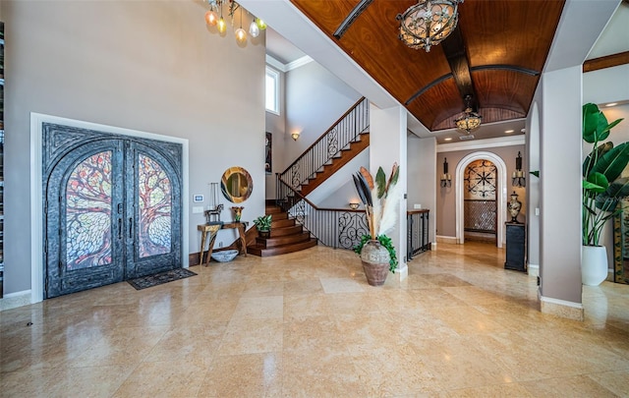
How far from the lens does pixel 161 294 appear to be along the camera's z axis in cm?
337

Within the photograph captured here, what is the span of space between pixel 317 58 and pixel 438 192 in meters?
6.21

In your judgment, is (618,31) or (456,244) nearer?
(618,31)

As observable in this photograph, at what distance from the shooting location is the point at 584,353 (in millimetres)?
2125

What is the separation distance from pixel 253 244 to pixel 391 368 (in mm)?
4466

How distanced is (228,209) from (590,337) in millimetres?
5644

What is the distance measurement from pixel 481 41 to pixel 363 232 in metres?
4.97

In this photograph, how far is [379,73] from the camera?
316 cm

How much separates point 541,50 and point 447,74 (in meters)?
1.11

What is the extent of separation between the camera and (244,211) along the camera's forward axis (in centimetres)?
571

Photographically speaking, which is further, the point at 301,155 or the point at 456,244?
the point at 301,155

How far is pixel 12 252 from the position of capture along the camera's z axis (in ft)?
9.70

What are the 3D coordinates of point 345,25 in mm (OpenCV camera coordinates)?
(293, -1648, 2289)

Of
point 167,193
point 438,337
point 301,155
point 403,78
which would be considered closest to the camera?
point 438,337

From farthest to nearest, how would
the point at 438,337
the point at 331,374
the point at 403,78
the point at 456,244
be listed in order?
the point at 456,244, the point at 403,78, the point at 438,337, the point at 331,374

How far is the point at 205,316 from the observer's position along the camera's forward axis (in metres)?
2.75

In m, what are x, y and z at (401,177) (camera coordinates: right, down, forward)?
(1.52, -0.38, 4.22)

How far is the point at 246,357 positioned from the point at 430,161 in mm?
6184

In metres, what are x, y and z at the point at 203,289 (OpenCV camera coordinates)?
(-1.63, 1.33, 3.56)

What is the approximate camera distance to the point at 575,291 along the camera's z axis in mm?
2717

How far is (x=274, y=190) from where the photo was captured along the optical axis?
868cm

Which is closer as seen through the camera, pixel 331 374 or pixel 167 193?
pixel 331 374

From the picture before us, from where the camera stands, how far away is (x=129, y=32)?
154 inches
